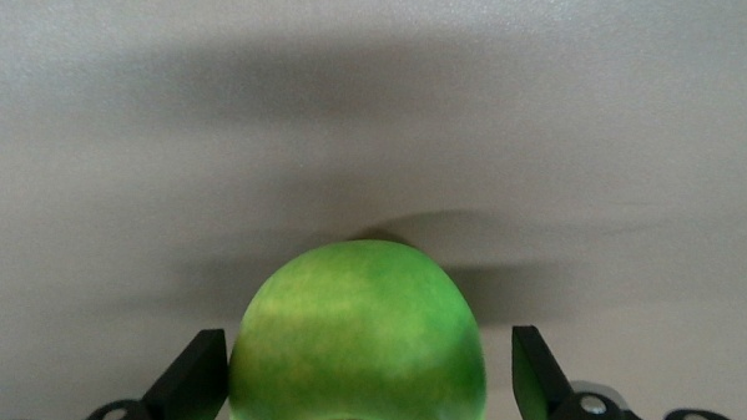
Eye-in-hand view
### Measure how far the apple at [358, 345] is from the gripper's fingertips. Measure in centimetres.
Around 3.9 centimetres.

